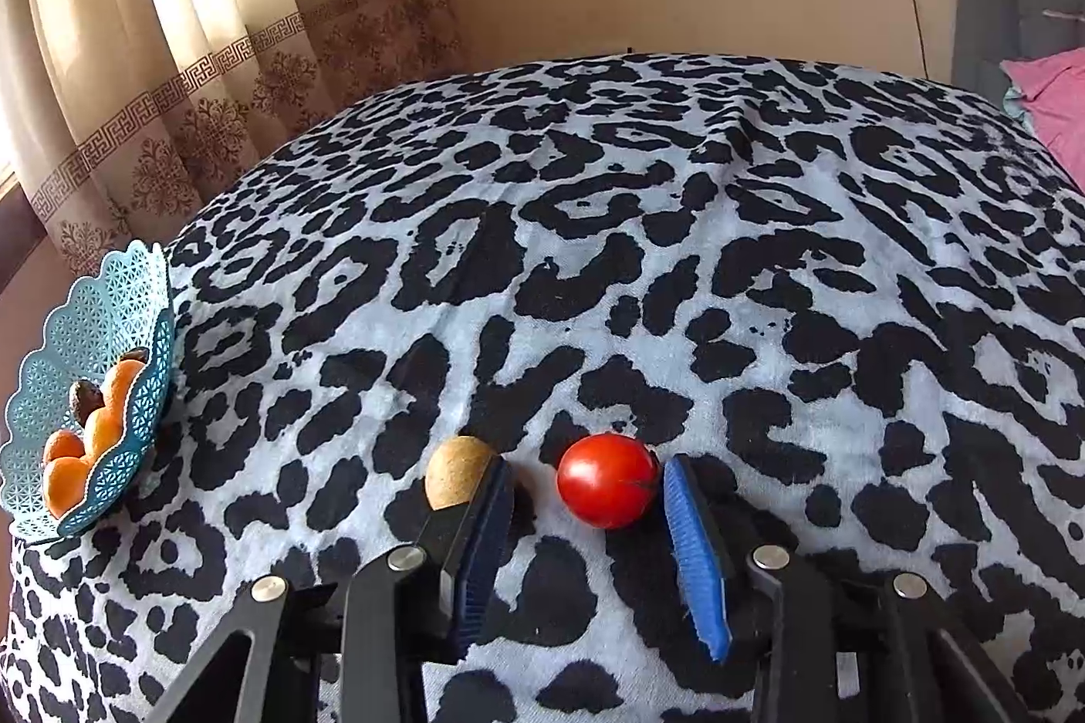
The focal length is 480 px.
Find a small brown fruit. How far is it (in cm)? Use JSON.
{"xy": [457, 465], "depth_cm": 13.2}
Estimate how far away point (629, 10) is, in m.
1.230
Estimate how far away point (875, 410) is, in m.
0.140
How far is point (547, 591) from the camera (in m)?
0.126
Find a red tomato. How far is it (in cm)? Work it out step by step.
Position in the image: (607, 472)
Opposite edges: (558, 465), (654, 495)
Span in pixels = √((654 - 558)² + (495 - 465)²) = 101 px
True span ≈ 2.8 cm
Depth = focal length × true span / span in pixels = 480 × 2.8 / 101 = 13.3 cm
